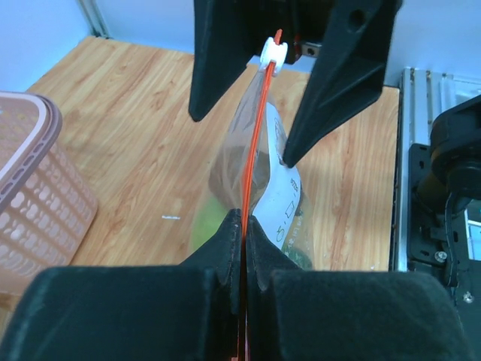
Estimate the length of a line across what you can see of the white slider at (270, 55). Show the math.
True size ≈ 1.4 cm
Edge pixels: (262, 52), (284, 61)
Apparent size = √((284 - 262)² + (61 - 52)²) = 24 px
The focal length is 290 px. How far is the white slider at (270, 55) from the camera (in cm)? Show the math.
Depth = focal length × true size / apparent size = 290 × 1.4 / 24 = 16.9 cm
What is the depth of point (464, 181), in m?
0.309
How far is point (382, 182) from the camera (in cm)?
44.0
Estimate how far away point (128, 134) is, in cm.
51.1
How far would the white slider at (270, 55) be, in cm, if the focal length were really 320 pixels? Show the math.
Depth = focal length × true size / apparent size = 320 × 1.4 / 24 = 18.7 cm
